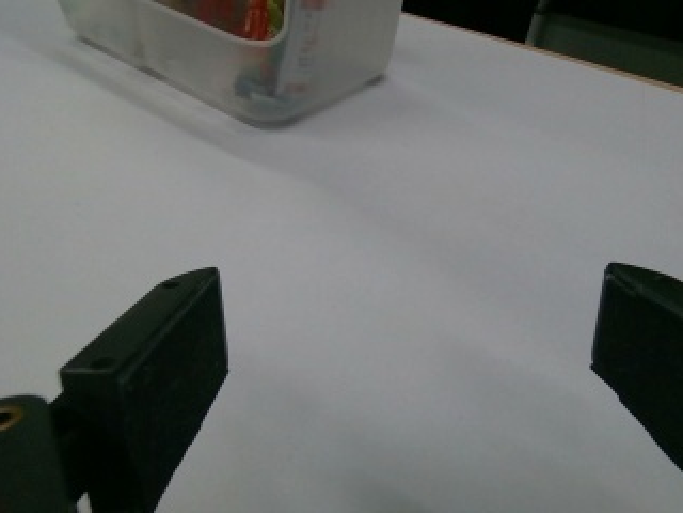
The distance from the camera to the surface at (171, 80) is 303 mm.
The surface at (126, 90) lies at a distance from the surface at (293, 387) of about 241 mm.
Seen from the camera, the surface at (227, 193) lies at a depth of 230 mm.
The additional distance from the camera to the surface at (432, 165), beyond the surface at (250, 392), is 104 mm.
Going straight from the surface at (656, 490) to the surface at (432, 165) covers 180 mm.
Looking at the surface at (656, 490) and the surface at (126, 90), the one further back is the surface at (126, 90).
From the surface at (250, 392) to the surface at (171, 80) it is 230 mm.
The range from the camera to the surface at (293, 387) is 156 mm.
